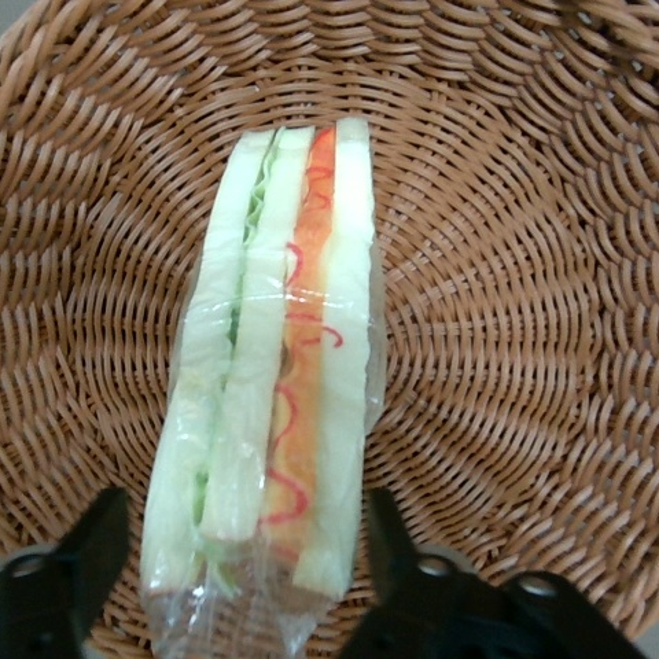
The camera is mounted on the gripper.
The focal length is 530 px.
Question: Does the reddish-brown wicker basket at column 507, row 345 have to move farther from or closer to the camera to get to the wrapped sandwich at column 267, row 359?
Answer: Closer

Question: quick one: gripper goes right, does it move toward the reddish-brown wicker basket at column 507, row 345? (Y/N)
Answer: Y

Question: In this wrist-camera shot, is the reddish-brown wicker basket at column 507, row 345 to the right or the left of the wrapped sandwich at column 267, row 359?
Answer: Right

